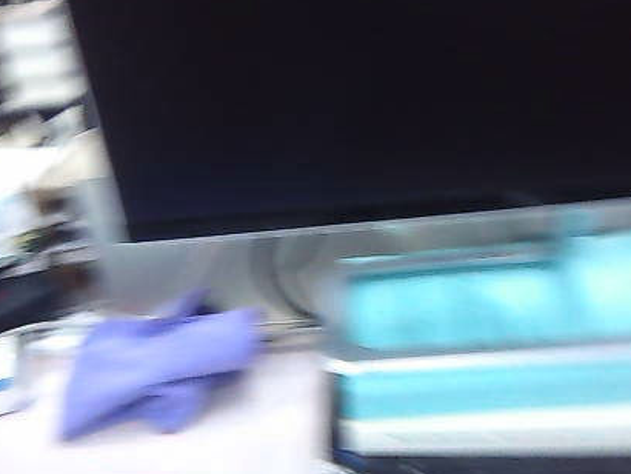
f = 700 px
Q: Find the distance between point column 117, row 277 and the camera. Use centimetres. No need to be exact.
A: Looks like 68 centimetres.
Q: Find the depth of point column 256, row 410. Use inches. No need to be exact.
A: 23 inches or so.
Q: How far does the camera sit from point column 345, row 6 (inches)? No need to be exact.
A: 15 inches or so.
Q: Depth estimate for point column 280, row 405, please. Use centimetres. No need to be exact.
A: 58 centimetres.
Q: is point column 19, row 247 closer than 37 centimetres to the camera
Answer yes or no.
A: no
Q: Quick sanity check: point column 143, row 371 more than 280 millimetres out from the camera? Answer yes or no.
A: yes
